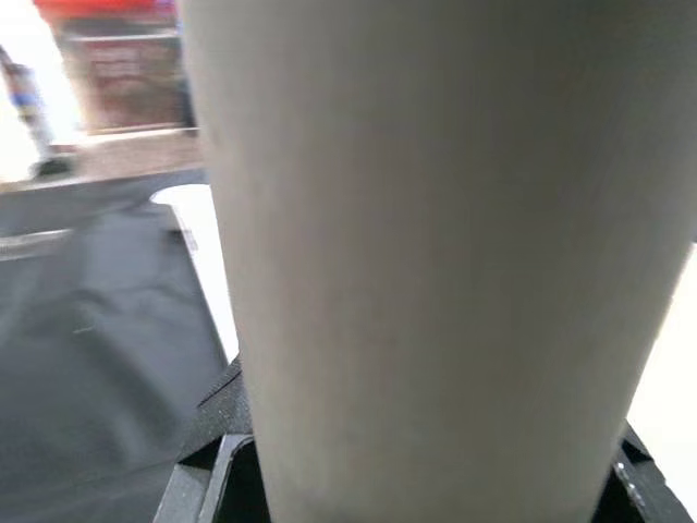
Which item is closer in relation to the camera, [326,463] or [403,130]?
[403,130]

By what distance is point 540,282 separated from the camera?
41mm

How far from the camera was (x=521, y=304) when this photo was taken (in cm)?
4.2

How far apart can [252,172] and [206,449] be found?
0.044 metres

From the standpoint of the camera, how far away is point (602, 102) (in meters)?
0.034

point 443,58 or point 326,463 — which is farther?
point 326,463

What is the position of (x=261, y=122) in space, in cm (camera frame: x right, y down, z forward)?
(-0.8, -1.2, 3.9)

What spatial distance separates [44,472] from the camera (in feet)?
0.605

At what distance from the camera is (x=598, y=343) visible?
1.80 inches

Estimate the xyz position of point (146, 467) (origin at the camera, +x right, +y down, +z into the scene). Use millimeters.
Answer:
(-85, 87, 183)

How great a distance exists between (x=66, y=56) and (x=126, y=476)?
1.082 meters

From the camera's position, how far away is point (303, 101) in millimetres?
37

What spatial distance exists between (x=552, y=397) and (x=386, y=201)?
30 millimetres

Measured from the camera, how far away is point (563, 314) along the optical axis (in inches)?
1.69

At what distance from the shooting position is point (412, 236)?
39 millimetres

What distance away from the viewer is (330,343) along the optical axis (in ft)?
0.154

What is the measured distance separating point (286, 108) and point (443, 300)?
23 millimetres

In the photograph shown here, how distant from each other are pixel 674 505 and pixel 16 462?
23.3 cm

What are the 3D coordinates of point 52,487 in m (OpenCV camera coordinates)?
(-0.120, 0.093, 0.179)
